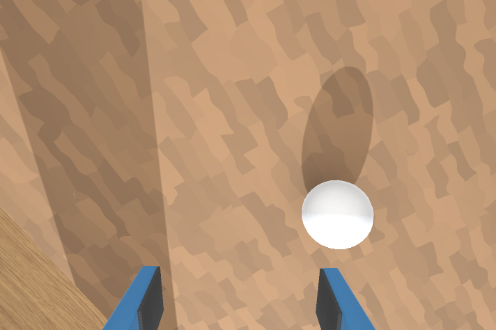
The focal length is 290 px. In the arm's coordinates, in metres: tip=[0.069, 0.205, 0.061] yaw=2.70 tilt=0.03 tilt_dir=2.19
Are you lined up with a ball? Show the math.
Ball: at (337, 214)
Going straight down, the gripper lands at: (236, 186)
Error right in the picture ≈ 0.056 m
Error up in the picture ≈ -0.001 m
Picture right, in the arm's axes = (cos(yaw), sin(yaw)) = (cos(2.70), sin(2.70)) = (-0.904, 0.427)
Picture up, in the arm's axes = (-sin(yaw), cos(yaw)) = (-0.427, -0.904)
Move = error right × picture right + error up × picture up = 0.056 × (-0.904, 0.427) + (-0.001) × (-0.427, -0.904) = (-0.050, 0.025) m
Target = tip + move = (0.069, 0.205) + (-0.050, 0.025) = (0.019, 0.230) m
Length of the move = √((-0.050)² + 0.025²) = 0.056 m
Lined up (within 0.02 m)? 0.056 ≥ 0.02, so no
